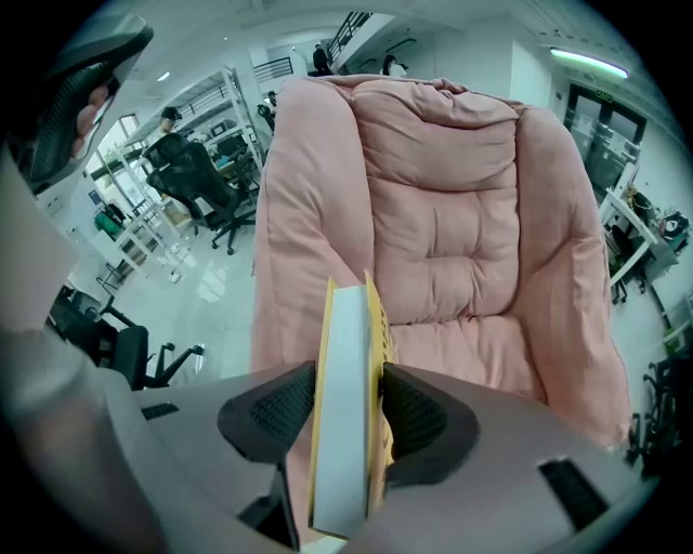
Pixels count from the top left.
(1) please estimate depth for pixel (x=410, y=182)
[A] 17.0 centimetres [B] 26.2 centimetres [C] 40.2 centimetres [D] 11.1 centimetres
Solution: B
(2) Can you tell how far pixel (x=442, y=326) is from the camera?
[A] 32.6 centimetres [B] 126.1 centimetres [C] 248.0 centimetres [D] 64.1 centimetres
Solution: A
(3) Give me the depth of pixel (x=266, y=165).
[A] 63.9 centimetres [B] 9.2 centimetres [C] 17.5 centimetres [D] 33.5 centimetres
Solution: C
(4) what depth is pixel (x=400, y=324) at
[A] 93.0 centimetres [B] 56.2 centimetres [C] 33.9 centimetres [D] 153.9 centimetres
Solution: C
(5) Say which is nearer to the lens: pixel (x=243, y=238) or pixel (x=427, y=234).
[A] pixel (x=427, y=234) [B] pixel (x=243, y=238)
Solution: A
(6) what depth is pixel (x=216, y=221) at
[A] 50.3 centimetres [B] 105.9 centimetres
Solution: B
